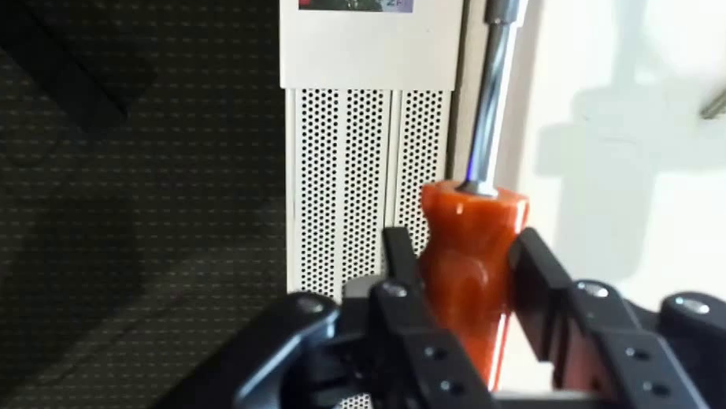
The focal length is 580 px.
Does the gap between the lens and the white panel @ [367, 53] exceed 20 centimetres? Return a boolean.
true

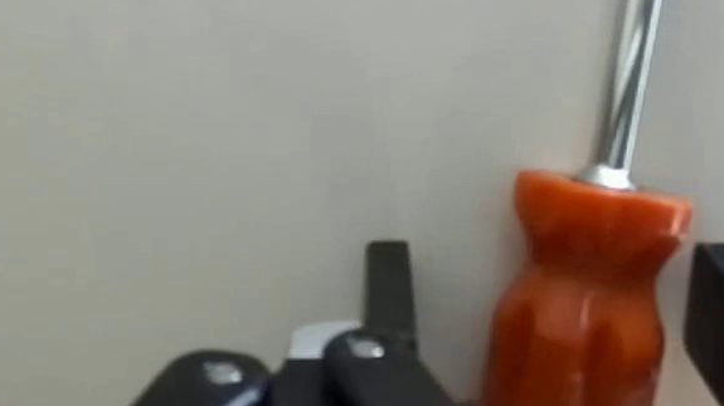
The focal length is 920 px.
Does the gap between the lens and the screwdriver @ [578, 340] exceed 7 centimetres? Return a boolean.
true

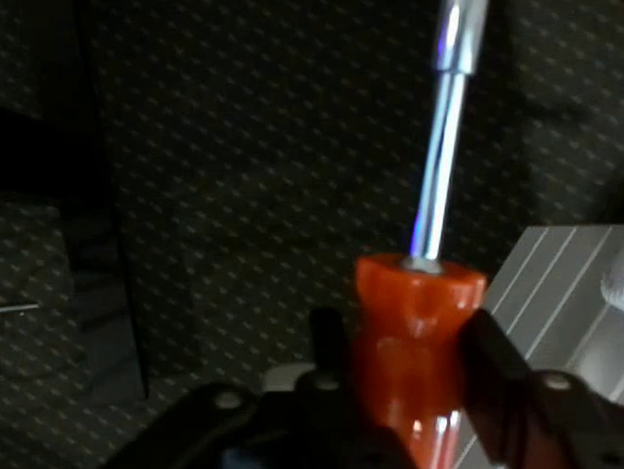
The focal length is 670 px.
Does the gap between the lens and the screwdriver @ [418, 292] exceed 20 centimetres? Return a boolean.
false

